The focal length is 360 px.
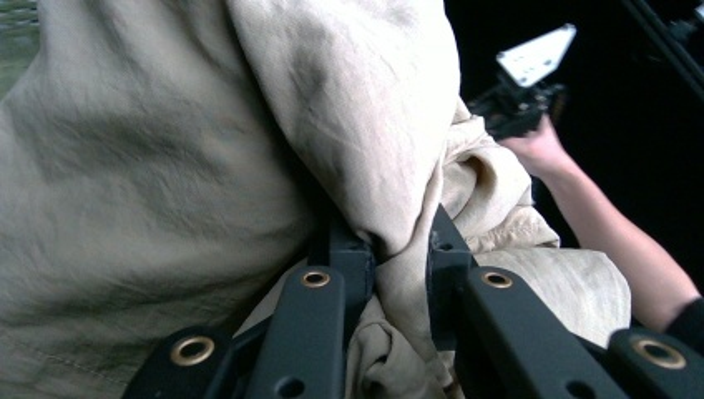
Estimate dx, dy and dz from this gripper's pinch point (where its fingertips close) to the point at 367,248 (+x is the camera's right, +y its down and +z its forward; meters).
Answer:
(-0.007, 0.004, -0.033)

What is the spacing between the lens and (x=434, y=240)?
82 millimetres

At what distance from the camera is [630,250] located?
488 millimetres

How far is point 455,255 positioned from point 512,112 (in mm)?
441

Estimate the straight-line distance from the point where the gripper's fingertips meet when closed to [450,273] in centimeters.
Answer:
3.7

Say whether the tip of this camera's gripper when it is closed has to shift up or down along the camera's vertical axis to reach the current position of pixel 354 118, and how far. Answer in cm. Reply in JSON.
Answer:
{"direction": "up", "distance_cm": 2.4}

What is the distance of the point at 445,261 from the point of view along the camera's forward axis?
0.078 meters

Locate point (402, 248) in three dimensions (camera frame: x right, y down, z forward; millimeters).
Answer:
(12, 11, 82)

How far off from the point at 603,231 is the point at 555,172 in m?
0.109

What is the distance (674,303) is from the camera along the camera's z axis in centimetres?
46.8

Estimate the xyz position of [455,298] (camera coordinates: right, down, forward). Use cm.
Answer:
(2.3, 2.1, 7.7)

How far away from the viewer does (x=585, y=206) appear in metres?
0.497

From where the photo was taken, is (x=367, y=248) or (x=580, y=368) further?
(x=367, y=248)

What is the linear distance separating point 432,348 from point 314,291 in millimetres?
32

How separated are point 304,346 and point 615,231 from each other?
576mm

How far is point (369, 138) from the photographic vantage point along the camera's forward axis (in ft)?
0.258

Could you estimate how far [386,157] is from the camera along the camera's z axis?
0.261ft

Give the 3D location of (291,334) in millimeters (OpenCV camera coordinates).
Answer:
(-9, 21, 56)

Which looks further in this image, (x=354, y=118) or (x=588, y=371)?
(x=354, y=118)

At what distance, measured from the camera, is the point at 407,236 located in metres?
0.082

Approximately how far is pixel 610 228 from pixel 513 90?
0.239 m

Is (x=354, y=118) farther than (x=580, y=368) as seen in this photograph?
Yes

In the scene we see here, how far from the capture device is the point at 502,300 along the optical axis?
63 mm
